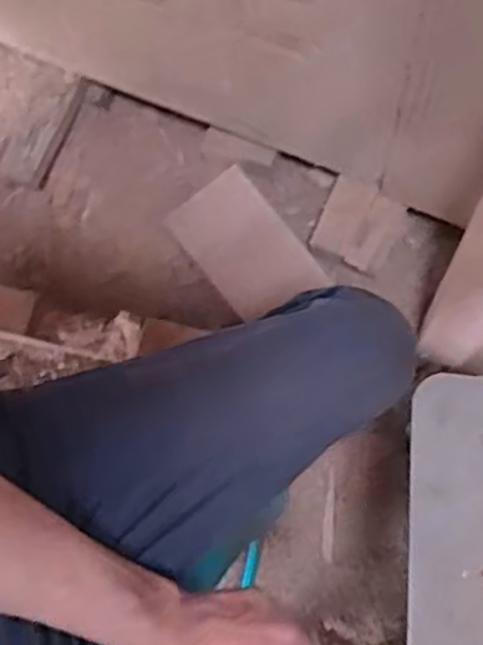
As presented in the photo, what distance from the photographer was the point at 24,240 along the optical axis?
117.4 cm

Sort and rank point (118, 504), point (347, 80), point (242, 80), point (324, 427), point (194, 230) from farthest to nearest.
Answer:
point (194, 230), point (242, 80), point (347, 80), point (324, 427), point (118, 504)

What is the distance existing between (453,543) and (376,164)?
20.93 inches

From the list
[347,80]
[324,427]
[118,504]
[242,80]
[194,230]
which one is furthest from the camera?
[194,230]

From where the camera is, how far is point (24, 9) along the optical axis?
3.457 ft

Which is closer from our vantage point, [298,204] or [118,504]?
[118,504]

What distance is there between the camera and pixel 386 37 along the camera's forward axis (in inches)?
29.98

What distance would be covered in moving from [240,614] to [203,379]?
0.169 meters

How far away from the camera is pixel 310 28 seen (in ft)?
2.673

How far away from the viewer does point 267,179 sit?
1.145 metres

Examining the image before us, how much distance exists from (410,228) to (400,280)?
0.317ft

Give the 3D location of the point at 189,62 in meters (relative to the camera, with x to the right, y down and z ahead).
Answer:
(-0.070, -0.354, 1.004)

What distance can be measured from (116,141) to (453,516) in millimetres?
790

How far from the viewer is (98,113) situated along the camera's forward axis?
1.172 m

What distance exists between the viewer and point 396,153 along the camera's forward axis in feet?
3.090

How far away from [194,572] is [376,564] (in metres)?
0.491

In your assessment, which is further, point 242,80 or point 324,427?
point 242,80

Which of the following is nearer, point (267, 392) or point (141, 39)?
point (267, 392)

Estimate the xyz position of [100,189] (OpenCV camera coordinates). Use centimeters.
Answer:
(-21.5, -20.8, 118.5)

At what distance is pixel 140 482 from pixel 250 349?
12.9cm

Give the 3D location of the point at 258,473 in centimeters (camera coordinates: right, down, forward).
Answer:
(1.6, 11.5, 61.2)

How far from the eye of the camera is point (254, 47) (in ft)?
2.961

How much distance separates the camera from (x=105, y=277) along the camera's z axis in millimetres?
1134
